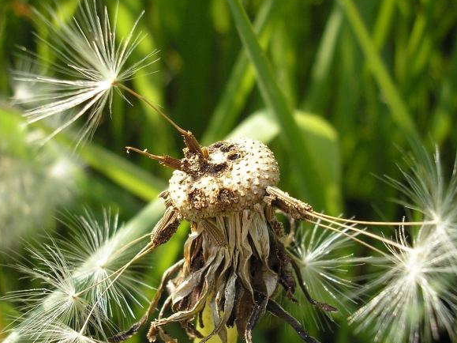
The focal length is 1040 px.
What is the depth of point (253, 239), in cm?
10.0
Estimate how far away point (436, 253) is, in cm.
11.6
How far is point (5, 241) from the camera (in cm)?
14.4
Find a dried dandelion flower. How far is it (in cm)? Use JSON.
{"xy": [225, 245], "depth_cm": 9.9}
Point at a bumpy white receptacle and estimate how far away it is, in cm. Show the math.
Pixel: (223, 179)
Edges: (171, 201), (275, 159)
Size in pixels = sqrt((275 - 171)^2 + (201 - 159)^2) = 112 px
Physical size: about 1.0 cm
Depth = focal length * physical size / size in pixels = 1040 * 1.0 / 112 = 9.3 cm
